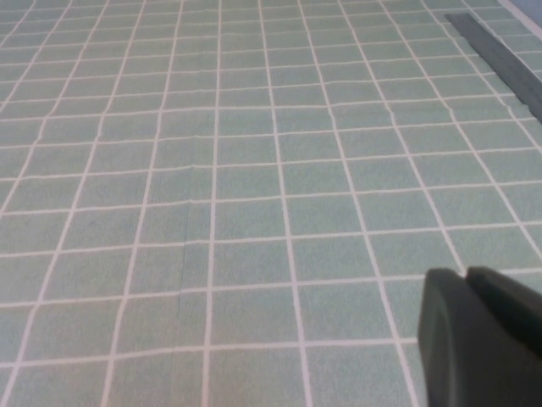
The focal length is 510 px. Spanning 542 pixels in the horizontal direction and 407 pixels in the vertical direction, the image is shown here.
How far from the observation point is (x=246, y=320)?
0.286 meters

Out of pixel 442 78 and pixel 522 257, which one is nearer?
pixel 522 257

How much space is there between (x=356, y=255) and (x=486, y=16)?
42.2 cm

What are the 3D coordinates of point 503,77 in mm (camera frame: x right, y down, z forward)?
(217, -127, 481)

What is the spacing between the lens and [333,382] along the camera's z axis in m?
0.255

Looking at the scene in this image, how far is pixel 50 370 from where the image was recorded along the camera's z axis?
269 mm

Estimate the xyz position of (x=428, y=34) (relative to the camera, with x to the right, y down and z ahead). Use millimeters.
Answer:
(174, -197, 566)

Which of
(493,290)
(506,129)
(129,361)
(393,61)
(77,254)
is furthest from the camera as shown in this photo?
(393,61)

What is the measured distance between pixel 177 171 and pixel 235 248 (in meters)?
0.100

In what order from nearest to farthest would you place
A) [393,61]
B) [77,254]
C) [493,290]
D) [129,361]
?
[493,290]
[129,361]
[77,254]
[393,61]

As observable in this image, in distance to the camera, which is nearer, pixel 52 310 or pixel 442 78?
pixel 52 310

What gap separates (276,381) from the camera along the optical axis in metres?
0.258

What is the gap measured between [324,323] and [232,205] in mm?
118

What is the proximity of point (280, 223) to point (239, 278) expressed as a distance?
0.055 metres

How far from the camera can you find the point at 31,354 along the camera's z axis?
0.278 meters

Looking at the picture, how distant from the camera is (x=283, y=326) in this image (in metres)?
0.282

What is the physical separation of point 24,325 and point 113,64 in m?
0.342

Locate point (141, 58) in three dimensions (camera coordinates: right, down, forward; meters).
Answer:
(-0.138, -0.169, 0.559)

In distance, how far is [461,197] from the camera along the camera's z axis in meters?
0.357

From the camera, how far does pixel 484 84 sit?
1.558 ft

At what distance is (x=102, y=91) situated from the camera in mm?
504

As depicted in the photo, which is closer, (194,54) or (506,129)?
(506,129)

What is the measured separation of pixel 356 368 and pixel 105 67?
0.426m
